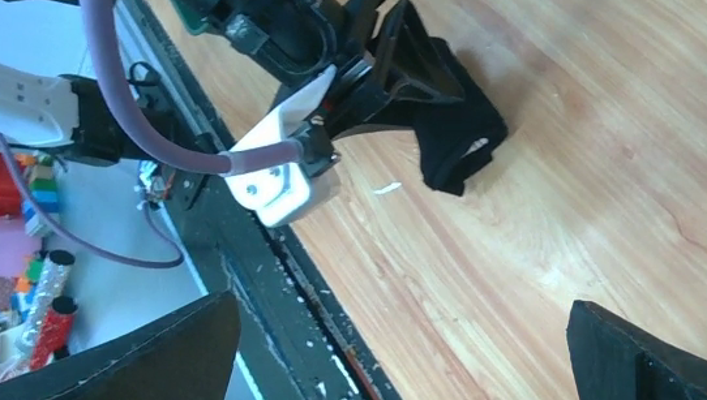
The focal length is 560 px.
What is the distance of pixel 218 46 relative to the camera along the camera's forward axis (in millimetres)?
669

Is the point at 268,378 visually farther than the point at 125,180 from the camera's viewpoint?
No

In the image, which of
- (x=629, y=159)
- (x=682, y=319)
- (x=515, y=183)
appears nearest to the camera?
(x=682, y=319)

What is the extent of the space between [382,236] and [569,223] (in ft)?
0.550

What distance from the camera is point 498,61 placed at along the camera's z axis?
0.398 metres

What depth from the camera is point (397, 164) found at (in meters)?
0.463

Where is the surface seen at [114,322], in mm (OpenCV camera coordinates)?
(-342, 179, 843)

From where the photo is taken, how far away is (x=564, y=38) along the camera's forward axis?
361 millimetres

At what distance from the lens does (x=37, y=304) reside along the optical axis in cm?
95.3

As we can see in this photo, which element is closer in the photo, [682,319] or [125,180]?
[682,319]

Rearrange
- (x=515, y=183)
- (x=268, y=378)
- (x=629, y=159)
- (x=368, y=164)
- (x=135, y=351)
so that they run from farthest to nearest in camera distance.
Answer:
1. (x=268, y=378)
2. (x=368, y=164)
3. (x=515, y=183)
4. (x=629, y=159)
5. (x=135, y=351)

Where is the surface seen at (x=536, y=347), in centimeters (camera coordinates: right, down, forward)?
(12.5, 10.0, 36.3)

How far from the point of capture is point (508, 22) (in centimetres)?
39.3

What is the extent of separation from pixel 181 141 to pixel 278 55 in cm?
43.2

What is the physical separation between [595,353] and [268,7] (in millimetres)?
248

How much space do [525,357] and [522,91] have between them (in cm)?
18.4

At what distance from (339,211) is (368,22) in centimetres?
22.4

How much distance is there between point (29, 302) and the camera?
101.6 cm

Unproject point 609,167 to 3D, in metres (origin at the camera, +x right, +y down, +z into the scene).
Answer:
(0.160, -0.021, 0.334)

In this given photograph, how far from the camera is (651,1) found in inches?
12.66

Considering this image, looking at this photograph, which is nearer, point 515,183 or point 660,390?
point 660,390

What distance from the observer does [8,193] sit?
1047 mm

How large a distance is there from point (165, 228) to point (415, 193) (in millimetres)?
408
